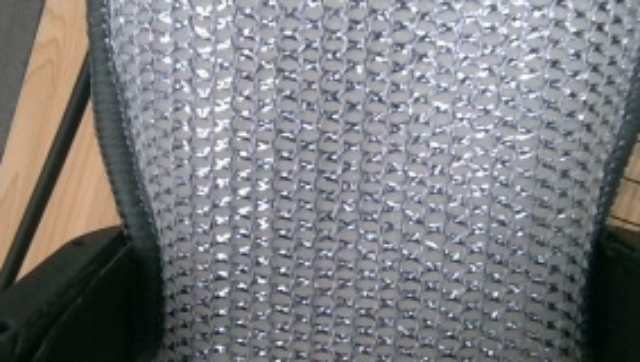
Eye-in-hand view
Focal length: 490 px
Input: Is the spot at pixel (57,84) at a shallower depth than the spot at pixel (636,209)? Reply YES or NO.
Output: NO
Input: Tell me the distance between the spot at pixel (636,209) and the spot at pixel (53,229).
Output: 29.4 centimeters
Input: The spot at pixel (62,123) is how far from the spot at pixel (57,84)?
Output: 2.3 centimeters
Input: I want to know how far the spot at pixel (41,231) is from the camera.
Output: 29.0 centimeters
